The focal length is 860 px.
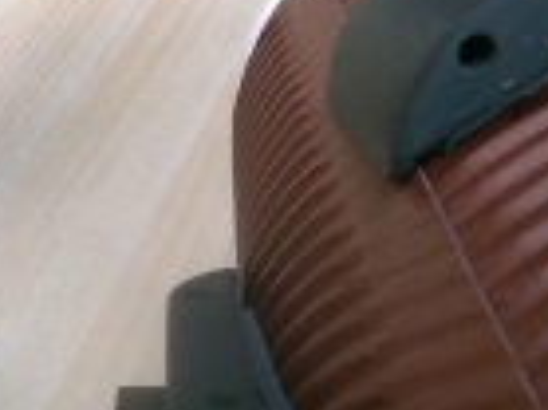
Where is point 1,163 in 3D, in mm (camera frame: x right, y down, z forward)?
(-63, -10, 195)

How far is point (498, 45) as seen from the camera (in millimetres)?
82

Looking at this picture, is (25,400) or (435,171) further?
(25,400)

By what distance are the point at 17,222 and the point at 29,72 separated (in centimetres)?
4.3

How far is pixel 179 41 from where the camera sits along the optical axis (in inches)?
9.45

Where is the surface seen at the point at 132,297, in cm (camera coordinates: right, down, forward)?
(-3.3, 2.1, 19.3)

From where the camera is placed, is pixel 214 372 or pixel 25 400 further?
pixel 25 400

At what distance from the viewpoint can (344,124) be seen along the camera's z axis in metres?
0.098

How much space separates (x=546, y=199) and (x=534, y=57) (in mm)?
15

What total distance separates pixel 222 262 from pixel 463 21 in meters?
0.135

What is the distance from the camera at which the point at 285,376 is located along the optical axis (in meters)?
0.088

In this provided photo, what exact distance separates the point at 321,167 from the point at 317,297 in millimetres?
17

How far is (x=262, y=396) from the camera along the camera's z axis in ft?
0.282

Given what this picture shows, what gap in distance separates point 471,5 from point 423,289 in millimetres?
26

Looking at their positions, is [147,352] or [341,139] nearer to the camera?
[341,139]

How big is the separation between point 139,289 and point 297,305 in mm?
110

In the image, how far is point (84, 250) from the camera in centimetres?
19.4

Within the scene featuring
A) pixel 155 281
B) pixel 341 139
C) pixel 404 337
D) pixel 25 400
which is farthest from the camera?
pixel 155 281

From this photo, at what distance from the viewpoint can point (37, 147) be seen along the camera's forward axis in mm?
202

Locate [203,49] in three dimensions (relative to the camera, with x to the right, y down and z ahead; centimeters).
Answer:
(-2.0, -4.3, 24.2)

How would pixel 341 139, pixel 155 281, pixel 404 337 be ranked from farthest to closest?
1. pixel 155 281
2. pixel 341 139
3. pixel 404 337

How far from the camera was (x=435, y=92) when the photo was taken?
0.274 ft

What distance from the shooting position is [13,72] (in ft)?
0.688
